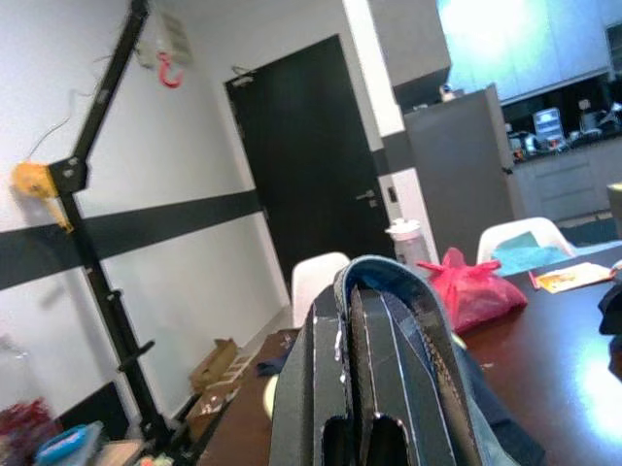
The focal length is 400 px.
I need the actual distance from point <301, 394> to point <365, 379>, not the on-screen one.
0.012 m
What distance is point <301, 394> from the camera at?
0.072 m
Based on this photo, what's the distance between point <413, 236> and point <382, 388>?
0.776 m
